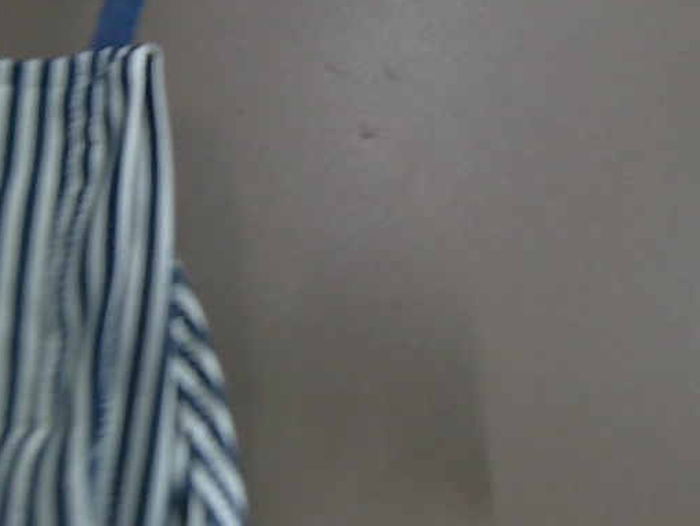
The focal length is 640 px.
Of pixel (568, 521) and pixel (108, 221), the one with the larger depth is pixel (568, 521).
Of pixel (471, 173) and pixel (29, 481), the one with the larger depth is pixel (471, 173).
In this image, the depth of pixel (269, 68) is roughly 18.6 cm.
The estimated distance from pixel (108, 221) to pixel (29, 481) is 6.4 cm.
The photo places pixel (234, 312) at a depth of 17.1 cm.
